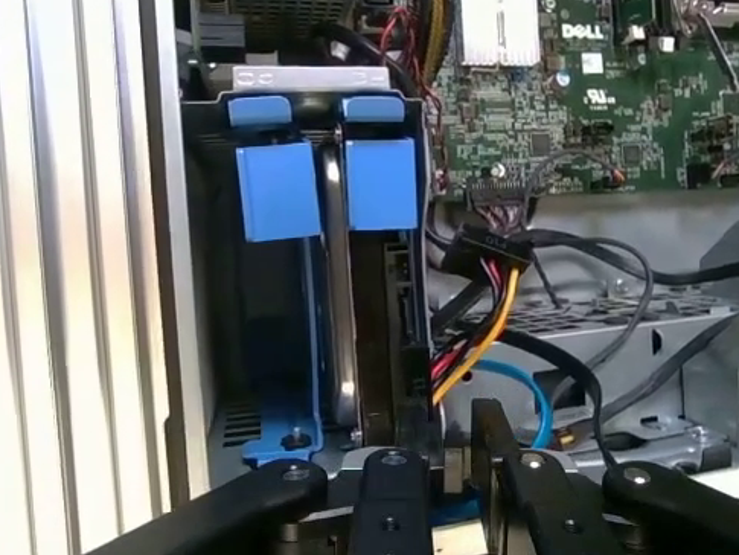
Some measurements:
Along the camera's viewing axis, the disk near column 384, row 320 is 18.3 centimeters out.
From where the picture was taken, the spot at column 220, row 357 is about 30.8 centimeters away.
Seen from the camera, the spot at column 425, row 418 lies at a depth of 18.1 centimeters.
The spot at column 302, row 468 has a depth from the camera of 11.7 centimeters.
The image puts the spot at column 86, row 357 at a depth of 32.1 centimeters.
Taking depth into account, the disk near column 384, row 320 and the spot at column 381, row 473 are 7.4 centimeters apart.
Of the spot at column 66, row 331 and the spot at column 410, row 391, the camera is closer to the spot at column 410, row 391.
The range from the camera to the spot at column 381, row 473 is 11.3 centimeters.
